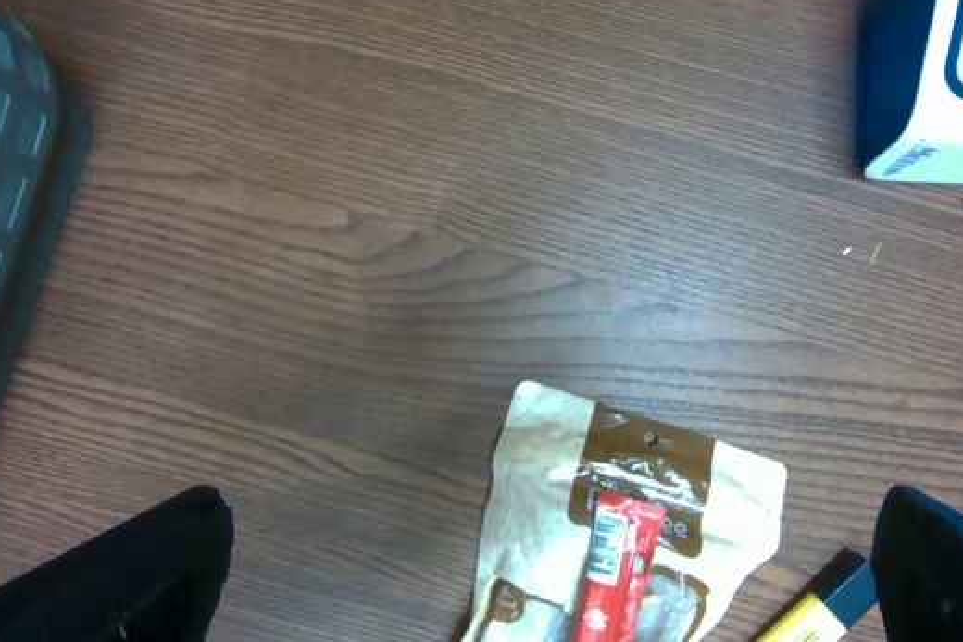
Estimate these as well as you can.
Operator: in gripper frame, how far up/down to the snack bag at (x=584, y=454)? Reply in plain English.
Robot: The up/down offset of the snack bag at (x=584, y=454) from the tool axis, in the gripper's own frame, is 13.5 cm down.
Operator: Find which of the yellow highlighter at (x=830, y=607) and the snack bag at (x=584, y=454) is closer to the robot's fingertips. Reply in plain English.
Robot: When the yellow highlighter at (x=830, y=607) and the snack bag at (x=584, y=454) are compared by distance to the fingertips, the closer is the snack bag.
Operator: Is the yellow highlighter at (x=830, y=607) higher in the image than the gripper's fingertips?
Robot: No.
